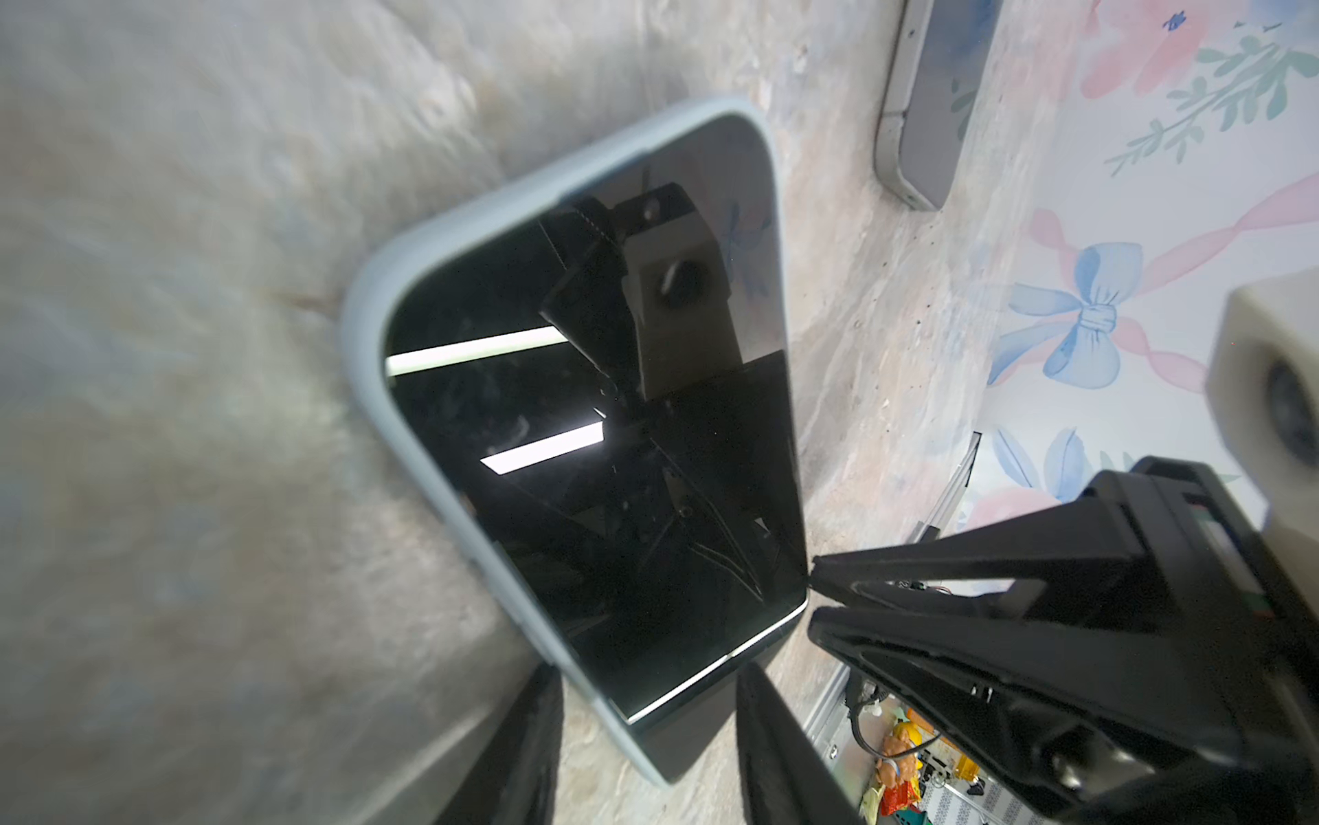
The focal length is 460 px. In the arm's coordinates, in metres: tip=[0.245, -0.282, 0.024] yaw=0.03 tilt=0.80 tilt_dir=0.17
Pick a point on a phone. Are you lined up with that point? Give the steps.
Phone: pixel (565, 328)
Where the gripper would land if lowered straight down: (620, 670)
Offset right in the image ~ -0.009 m
Offset up in the image ~ 0.069 m
Image right, in the arm's axes = (cos(yaw), sin(yaw)) = (cos(0.03), sin(0.03)) = (1.000, 0.030)
Image up, in the arm's axes = (-sin(yaw), cos(yaw)) = (-0.030, 1.000)
Move = offset right * image right + offset up * image up = -0.009 * (1.000, 0.030) + 0.069 * (-0.030, 1.000) = (-0.011, 0.069) m
New position = tip + move = (0.245, -0.282) + (-0.011, 0.069) = (0.234, -0.213) m
Length of the move = sqrt((-0.011)**2 + 0.069**2) = 0.070 m
Lined up (within 0.02 m)? 0.070 >= 0.02, so no
